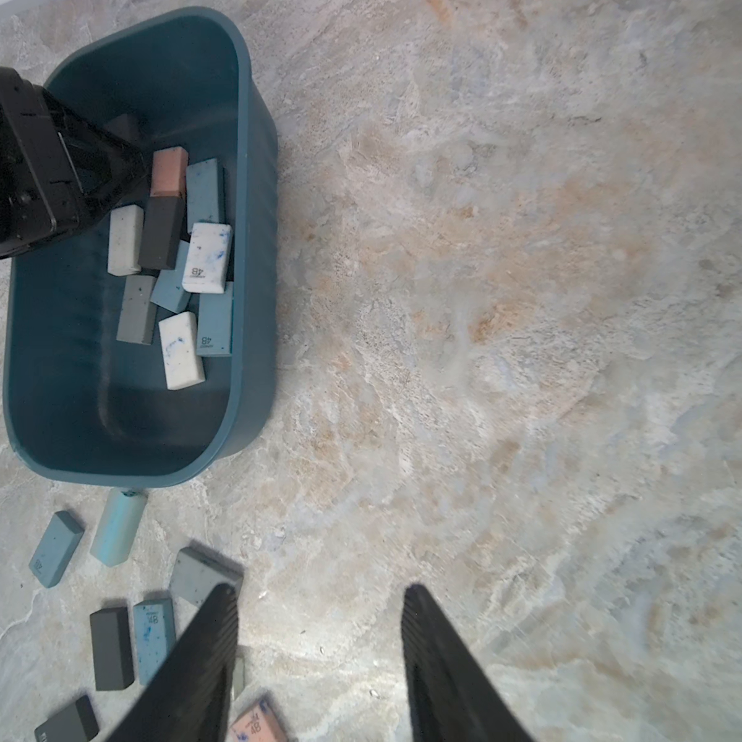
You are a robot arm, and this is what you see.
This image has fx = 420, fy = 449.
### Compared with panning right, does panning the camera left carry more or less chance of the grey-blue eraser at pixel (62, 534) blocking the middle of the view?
More

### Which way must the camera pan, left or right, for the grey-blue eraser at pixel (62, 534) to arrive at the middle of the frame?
Left

